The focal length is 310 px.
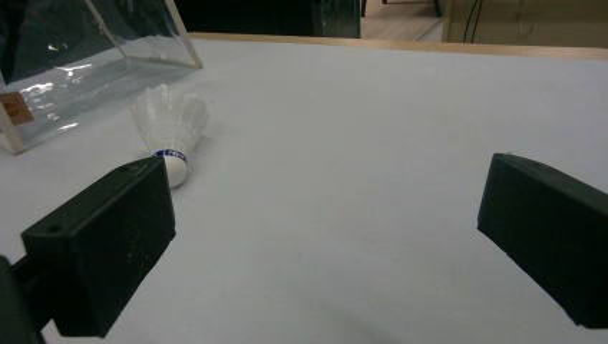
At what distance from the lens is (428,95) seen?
11.93 inches

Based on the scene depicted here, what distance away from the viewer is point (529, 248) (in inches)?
2.97

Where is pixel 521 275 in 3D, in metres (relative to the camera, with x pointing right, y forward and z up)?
(0.105, 0.148, -0.050)

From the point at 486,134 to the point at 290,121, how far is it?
0.17m

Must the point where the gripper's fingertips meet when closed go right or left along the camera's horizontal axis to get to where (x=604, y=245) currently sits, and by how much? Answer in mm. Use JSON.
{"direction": "right", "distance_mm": 49}

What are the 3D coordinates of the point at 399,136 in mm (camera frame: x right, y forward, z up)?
(78, 254, 28)

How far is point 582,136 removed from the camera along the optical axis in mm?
222

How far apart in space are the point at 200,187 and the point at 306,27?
1452 millimetres

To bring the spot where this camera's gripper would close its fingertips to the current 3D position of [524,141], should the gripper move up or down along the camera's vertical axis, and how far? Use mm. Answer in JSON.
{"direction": "up", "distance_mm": 29}

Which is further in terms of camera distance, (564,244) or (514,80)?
(514,80)

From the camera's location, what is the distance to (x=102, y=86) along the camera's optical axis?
455mm

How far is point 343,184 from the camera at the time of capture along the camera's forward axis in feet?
0.72

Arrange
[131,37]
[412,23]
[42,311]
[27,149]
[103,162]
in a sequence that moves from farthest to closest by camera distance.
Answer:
[412,23] > [131,37] > [27,149] > [103,162] > [42,311]

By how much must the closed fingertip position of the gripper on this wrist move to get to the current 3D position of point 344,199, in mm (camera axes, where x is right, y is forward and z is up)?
(18, 94, -12)

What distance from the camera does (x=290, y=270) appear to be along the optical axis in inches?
6.67

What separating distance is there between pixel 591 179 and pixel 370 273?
0.15 meters

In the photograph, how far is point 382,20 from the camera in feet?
7.86

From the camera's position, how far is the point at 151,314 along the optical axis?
0.16 m

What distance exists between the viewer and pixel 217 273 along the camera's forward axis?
0.572ft

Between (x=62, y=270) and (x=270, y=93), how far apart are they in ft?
1.04

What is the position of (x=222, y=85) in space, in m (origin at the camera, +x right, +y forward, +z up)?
(-0.102, 0.395, 0.110)

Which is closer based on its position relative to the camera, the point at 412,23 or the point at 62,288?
the point at 62,288

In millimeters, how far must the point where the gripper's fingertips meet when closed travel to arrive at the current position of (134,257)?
65

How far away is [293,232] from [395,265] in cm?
6.2

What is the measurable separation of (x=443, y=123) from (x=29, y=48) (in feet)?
1.95

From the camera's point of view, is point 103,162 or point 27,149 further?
point 27,149

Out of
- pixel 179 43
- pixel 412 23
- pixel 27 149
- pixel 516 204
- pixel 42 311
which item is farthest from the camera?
pixel 412 23
